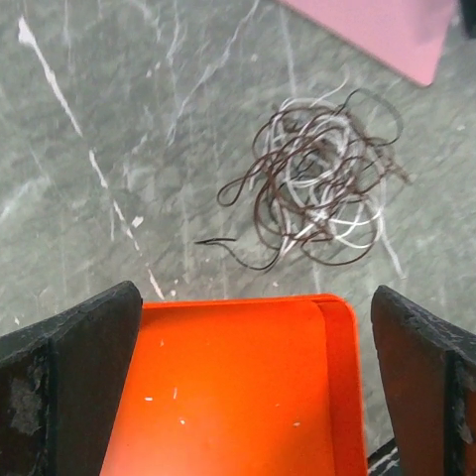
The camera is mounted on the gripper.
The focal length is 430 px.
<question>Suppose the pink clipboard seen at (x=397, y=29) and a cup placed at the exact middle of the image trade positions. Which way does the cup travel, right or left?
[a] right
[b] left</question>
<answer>[a]</answer>
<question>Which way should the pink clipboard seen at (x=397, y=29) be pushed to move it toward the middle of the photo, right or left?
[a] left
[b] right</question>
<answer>[a]</answer>
